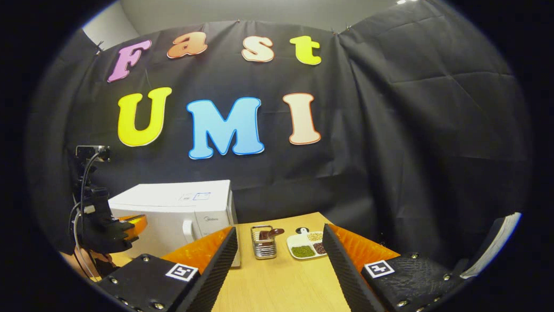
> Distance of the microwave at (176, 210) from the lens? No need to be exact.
14 inches
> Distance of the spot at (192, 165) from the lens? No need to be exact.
27 inches
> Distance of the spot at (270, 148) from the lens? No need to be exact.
31 inches
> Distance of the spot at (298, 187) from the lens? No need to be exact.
32 inches
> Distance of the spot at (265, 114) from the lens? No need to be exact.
31 inches
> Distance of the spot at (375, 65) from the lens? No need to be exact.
28 inches
